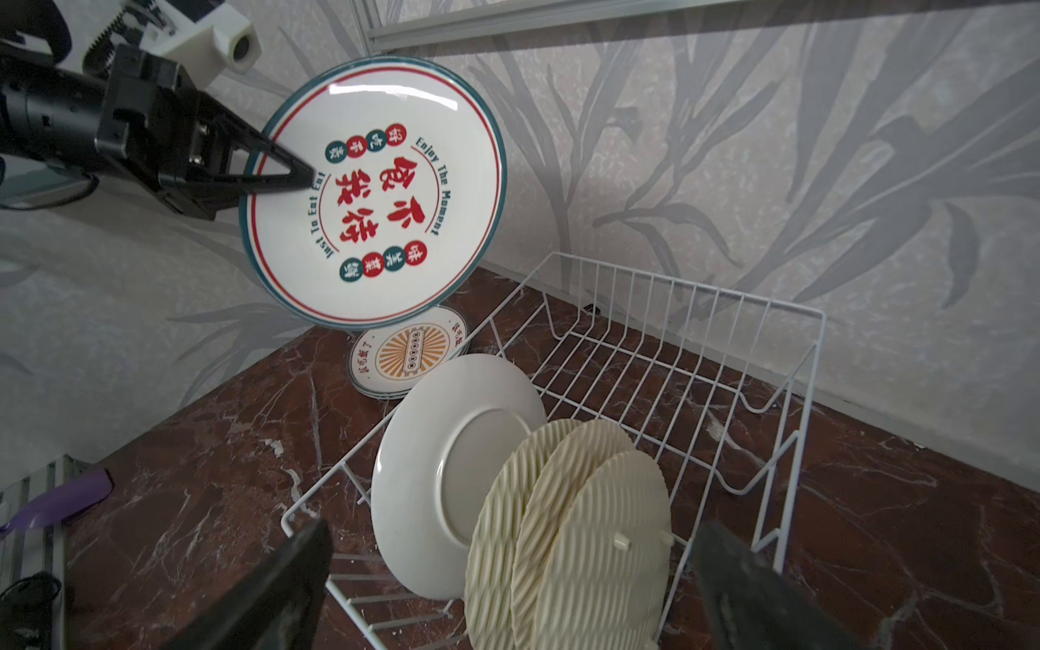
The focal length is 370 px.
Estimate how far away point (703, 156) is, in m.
0.428
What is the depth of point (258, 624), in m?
0.069
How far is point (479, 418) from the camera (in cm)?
32.3
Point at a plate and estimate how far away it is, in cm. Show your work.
Position in the image: (363, 247)
Edges: (331, 326), (418, 60)
Size in pixels = √((418 - 331)² + (326 - 60)²) = 280 px
Real size ≈ 20.1 cm
Distance = focal length × real size / size in pixels = 370 × 20.1 / 280 = 26.6 cm
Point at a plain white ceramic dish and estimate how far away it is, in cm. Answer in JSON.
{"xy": [471, 411], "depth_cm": 32.0}
